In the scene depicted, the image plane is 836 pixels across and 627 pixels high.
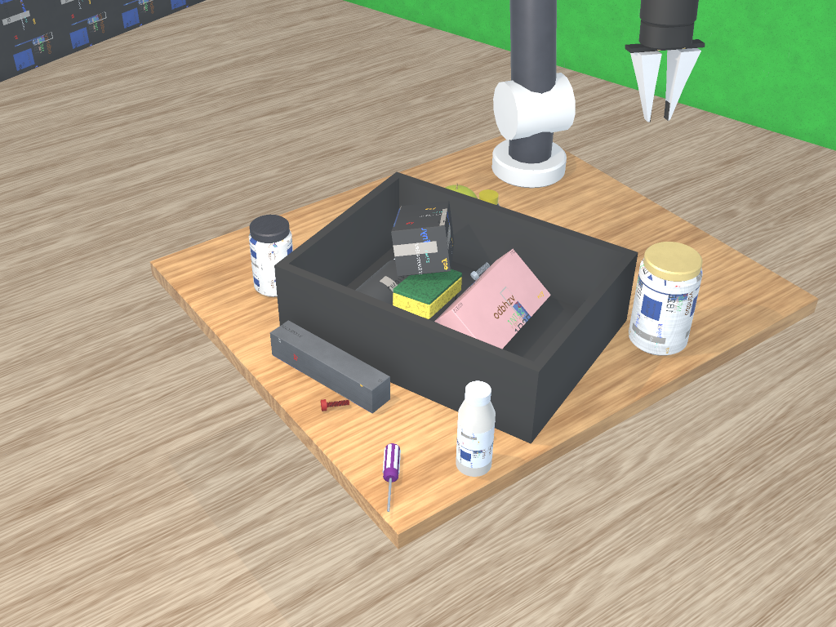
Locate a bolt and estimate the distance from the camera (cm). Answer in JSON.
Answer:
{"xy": [330, 404], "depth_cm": 133.6}

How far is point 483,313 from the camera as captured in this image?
1.392 metres

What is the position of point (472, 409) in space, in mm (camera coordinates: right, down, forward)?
(63, 111, 1194)

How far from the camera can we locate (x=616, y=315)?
1.441m

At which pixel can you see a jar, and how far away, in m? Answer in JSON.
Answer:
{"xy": [268, 250], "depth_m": 1.474}

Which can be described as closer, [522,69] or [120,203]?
[522,69]

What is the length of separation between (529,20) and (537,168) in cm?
25.1

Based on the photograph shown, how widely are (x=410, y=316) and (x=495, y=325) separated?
0.146 metres

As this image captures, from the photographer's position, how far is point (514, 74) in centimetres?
171.6

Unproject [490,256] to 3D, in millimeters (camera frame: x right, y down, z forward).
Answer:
(109, -86, 1558)

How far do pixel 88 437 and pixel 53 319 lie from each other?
1.650 feet

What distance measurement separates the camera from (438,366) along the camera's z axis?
131.6 cm

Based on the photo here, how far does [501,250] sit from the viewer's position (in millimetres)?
1539

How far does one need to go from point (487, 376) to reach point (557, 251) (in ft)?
0.952

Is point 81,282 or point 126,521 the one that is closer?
point 126,521

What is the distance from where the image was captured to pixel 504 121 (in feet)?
5.757

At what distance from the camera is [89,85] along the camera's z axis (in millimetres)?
4003

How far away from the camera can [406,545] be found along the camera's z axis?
2234 millimetres

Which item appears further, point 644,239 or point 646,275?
point 644,239
